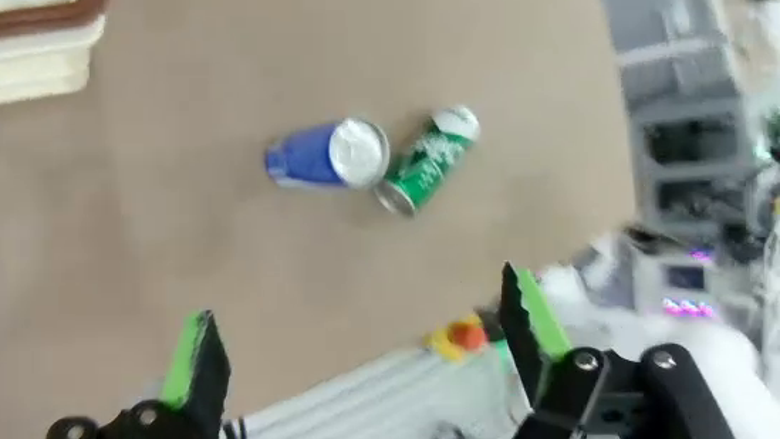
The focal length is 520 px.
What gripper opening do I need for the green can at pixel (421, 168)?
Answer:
0.046 m
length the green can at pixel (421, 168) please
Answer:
0.142 m
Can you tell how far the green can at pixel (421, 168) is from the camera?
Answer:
0.518 m
